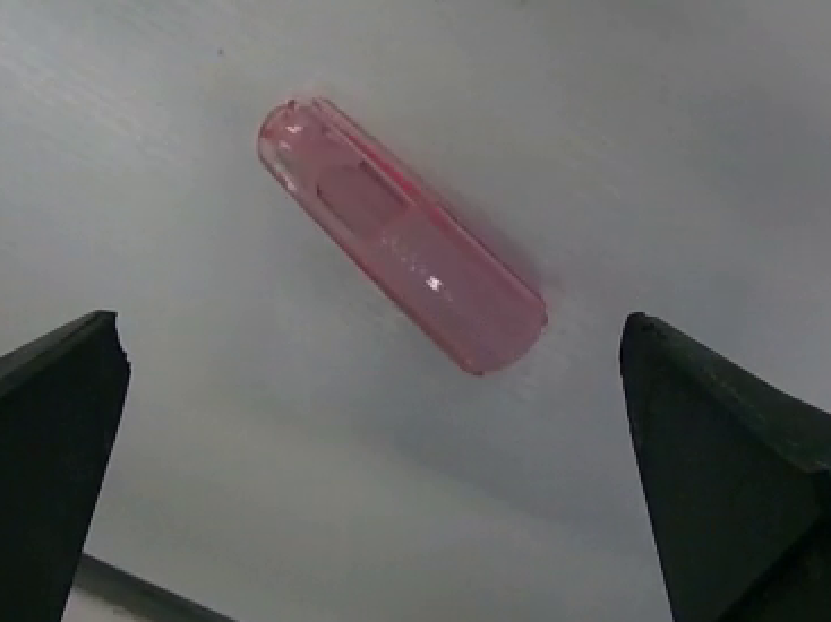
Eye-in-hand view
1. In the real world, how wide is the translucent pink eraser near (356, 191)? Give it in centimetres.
2.5
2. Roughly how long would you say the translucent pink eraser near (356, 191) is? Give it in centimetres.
8.6
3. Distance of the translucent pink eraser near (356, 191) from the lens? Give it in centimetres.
21.0
